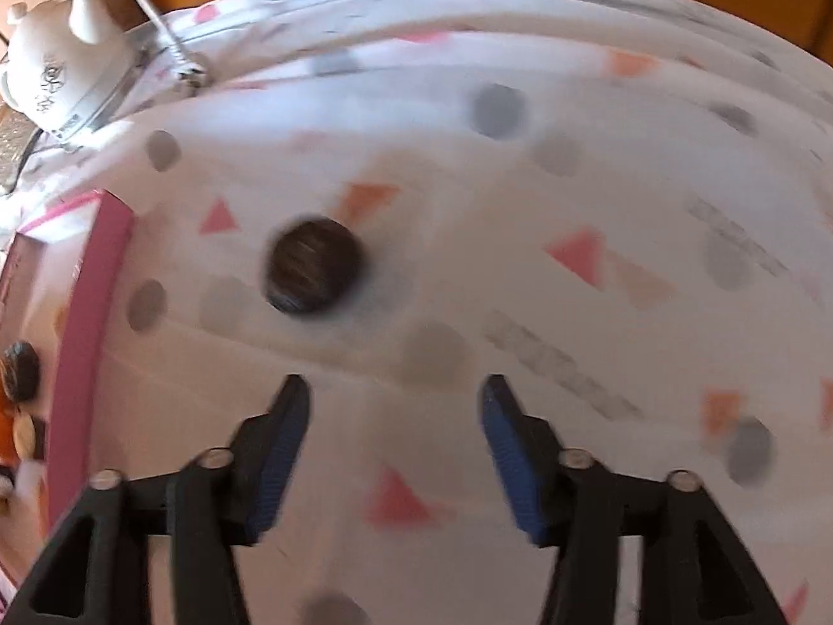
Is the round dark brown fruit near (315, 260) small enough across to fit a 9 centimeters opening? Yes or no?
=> yes
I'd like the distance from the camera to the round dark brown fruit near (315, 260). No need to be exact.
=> about 15 centimeters
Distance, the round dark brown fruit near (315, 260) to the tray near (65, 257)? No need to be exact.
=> about 25 centimeters
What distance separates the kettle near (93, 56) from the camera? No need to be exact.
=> about 26 centimeters
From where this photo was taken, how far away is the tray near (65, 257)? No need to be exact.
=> about 23 centimeters
